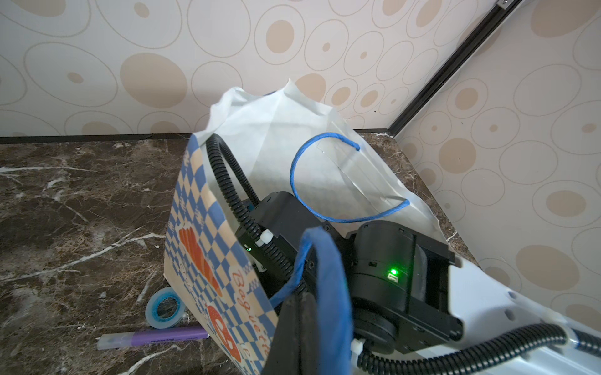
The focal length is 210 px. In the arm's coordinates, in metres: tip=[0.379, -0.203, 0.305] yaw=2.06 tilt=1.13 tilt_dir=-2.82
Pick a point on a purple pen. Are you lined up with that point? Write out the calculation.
Purple pen: pixel (128, 339)
Where the gripper would land if lowered straight down: (234, 337)
Offset right in the image ~ -0.135 m
Offset up in the image ~ -0.004 m
Image right, in the arm's axes = (cos(yaw), sin(yaw)) = (cos(2.06), sin(2.06)) = (-0.470, 0.883)
Image up, in the arm's axes = (-sin(yaw), cos(yaw)) = (-0.883, -0.470)
Move = offset right * image right + offset up * image up = -0.135 * (-0.470, 0.883) + (-0.004) * (-0.883, -0.470) = (0.067, -0.117) m
Goal = tip + move = (0.379, -0.203) + (0.067, -0.117) = (0.446, -0.320) m
Length of the move = sqrt(0.067**2 + (-0.117)**2) = 0.135 m
Lined up (within 0.02 m)? 0.135 >= 0.02, so no
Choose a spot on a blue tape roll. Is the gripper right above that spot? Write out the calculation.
Blue tape roll: pixel (159, 322)
Where the gripper would land if lowered straight down: (234, 337)
Offset right in the image ~ -0.104 m
Offset up in the image ~ 0.015 m
Image right, in the arm's axes = (cos(yaw), sin(yaw)) = (cos(2.06), sin(2.06)) = (-0.470, 0.883)
Image up, in the arm's axes = (-sin(yaw), cos(yaw)) = (-0.883, -0.470)
Move = offset right * image right + offset up * image up = -0.104 * (-0.470, 0.883) + 0.015 * (-0.883, -0.470) = (0.036, -0.099) m
Goal = tip + move = (0.379, -0.203) + (0.036, -0.099) = (0.415, -0.302) m
Length of the move = sqrt(0.036**2 + (-0.099)**2) = 0.105 m
Lined up (within 0.02 m)? 0.105 >= 0.02, so no
